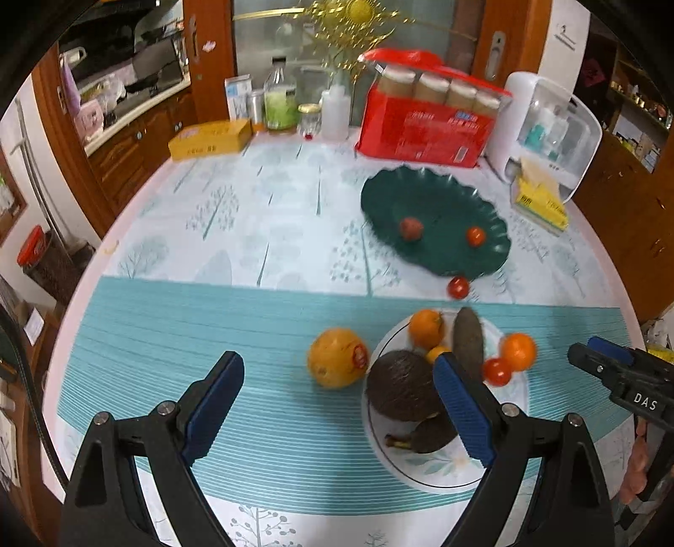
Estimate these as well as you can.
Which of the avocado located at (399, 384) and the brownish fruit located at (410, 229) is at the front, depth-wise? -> avocado
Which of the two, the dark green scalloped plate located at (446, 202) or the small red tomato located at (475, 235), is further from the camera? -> dark green scalloped plate
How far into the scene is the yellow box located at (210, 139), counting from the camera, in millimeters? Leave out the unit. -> 442
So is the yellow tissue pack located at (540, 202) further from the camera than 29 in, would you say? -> nope
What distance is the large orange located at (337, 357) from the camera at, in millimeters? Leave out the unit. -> 196
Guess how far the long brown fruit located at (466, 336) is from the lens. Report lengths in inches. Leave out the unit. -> 8.1
